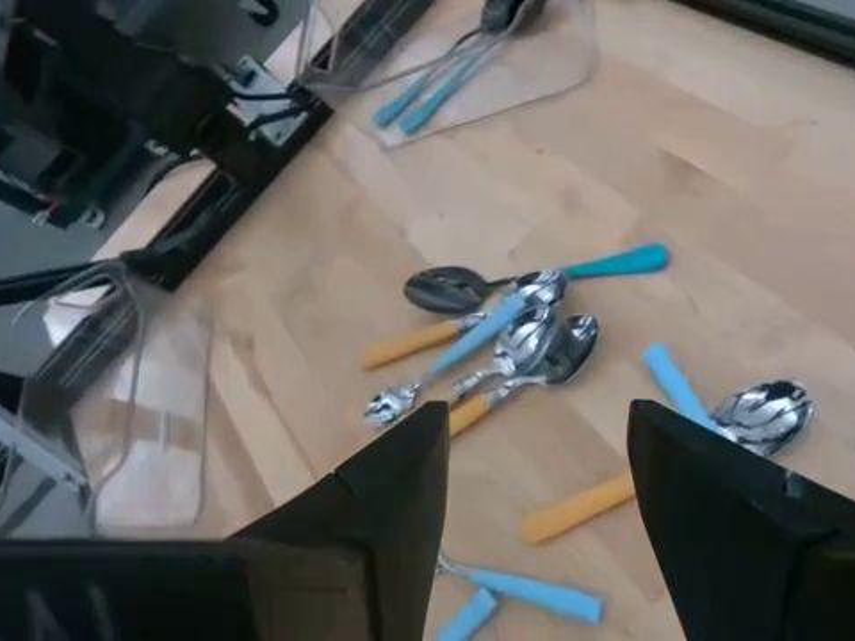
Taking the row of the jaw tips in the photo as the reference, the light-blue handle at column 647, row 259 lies above it.
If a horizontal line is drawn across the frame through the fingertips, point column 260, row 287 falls above it.
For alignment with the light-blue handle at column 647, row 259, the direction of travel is right.
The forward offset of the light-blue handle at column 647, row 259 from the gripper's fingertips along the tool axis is 30 centimeters.
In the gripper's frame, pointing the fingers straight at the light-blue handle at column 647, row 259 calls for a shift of 11 centimeters to the right and 4 centimeters down.
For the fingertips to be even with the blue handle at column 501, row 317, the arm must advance 31 centimeters.
